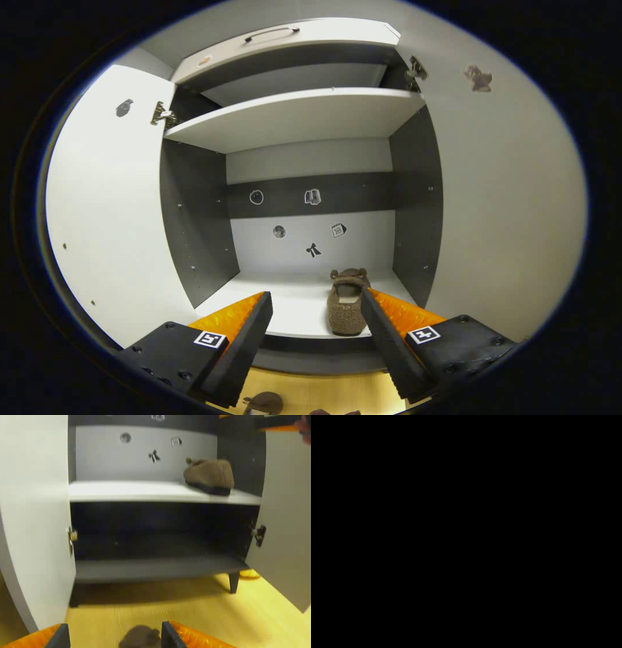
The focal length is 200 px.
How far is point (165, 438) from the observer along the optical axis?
0.61 m

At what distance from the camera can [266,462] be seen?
17.31 inches

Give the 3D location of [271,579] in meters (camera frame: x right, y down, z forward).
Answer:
(0.293, 0.129, 0.421)

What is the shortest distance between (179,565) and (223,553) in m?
0.17

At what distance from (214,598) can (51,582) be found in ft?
1.53

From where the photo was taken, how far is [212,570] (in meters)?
0.49

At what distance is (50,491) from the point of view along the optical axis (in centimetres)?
24.4

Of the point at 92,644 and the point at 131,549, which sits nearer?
the point at 92,644

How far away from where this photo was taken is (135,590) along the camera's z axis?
55.7 centimetres

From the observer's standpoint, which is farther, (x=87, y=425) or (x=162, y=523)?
(x=162, y=523)

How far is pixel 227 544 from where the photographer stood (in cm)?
61.3

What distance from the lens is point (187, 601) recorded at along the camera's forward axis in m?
0.53

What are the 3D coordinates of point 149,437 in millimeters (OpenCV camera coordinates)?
(-7, -351, 594)

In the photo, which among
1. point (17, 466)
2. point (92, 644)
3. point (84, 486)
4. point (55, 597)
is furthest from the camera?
point (84, 486)

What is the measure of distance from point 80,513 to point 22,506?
463 millimetres

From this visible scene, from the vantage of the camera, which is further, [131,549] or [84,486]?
[131,549]

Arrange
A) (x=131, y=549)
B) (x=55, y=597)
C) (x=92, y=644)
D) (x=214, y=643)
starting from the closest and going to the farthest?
(x=214, y=643), (x=55, y=597), (x=92, y=644), (x=131, y=549)

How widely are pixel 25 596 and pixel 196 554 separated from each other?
46.6cm

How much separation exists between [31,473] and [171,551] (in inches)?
17.53

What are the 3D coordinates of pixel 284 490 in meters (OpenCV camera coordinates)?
(0.302, -0.103, 0.382)

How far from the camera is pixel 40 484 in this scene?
205 mm

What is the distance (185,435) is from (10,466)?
2.054 ft

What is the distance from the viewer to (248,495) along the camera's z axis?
49.0 cm
